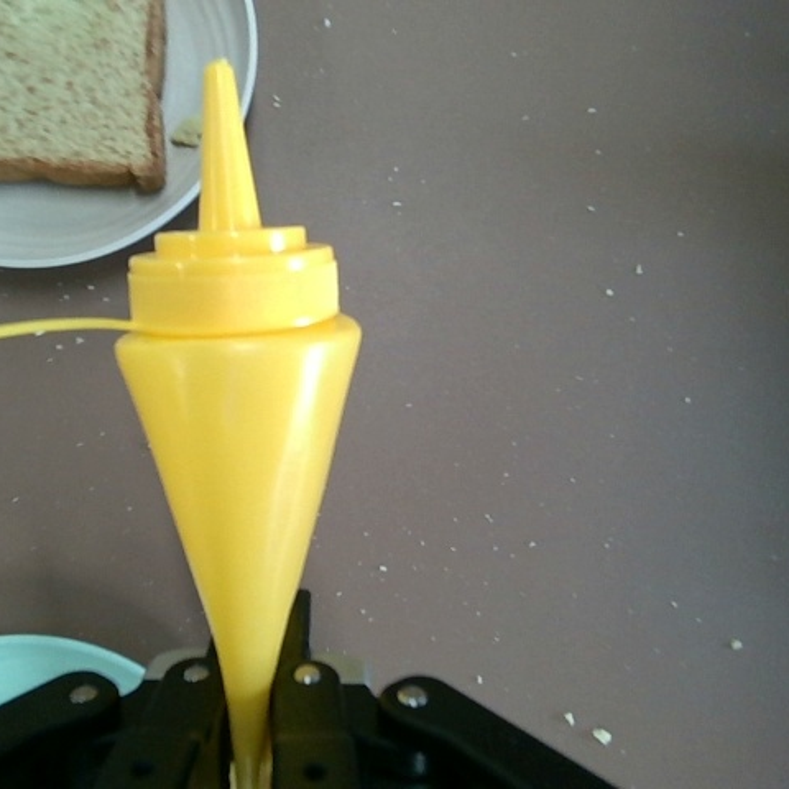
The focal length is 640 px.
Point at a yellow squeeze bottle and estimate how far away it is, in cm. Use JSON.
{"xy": [237, 357], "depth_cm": 10.0}
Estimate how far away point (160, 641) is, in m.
0.29
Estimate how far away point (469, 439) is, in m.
0.30
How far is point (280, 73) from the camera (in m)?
0.31
